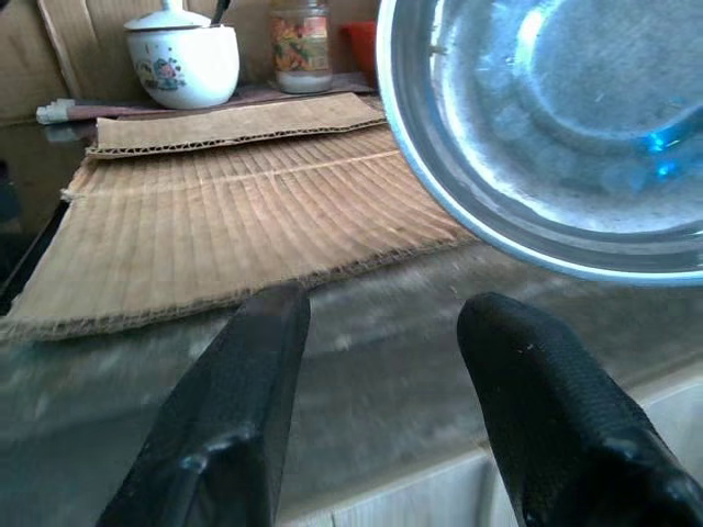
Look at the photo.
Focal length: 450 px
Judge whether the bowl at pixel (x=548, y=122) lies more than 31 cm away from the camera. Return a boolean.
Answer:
False
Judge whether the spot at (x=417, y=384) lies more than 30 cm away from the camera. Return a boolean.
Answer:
False
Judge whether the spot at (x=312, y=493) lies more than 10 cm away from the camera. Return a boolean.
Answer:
True
